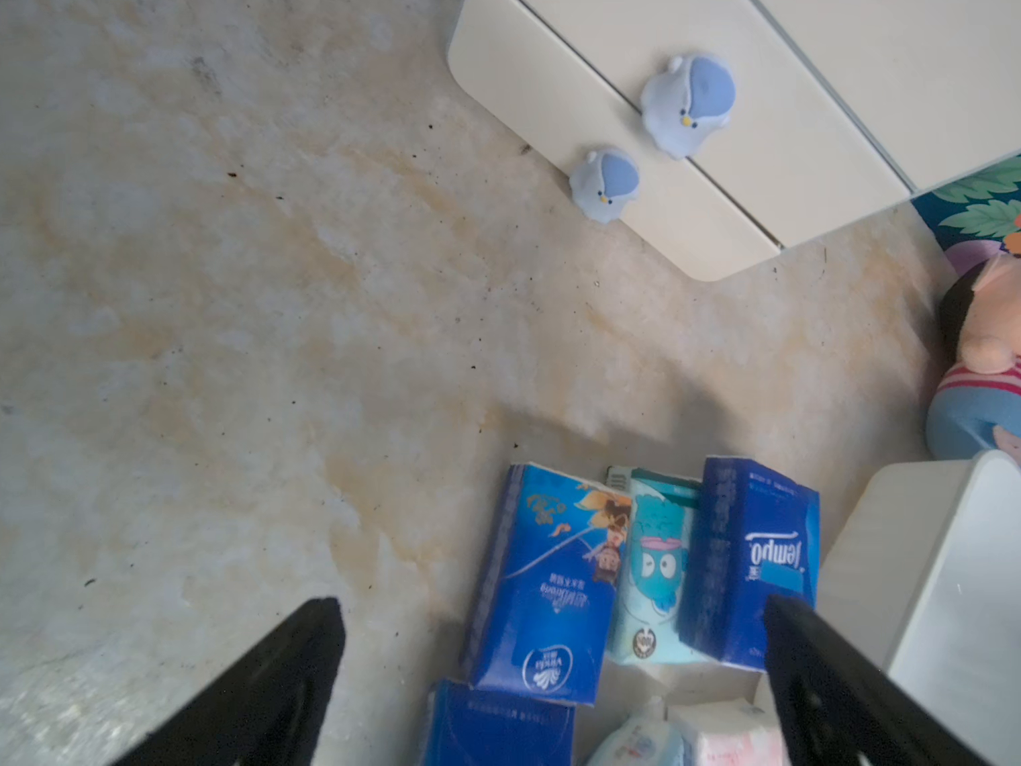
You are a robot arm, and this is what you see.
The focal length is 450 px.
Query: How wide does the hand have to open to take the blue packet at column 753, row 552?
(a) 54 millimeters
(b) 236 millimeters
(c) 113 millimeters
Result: (a) 54 millimeters
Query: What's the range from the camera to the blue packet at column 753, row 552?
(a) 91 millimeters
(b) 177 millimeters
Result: (b) 177 millimeters
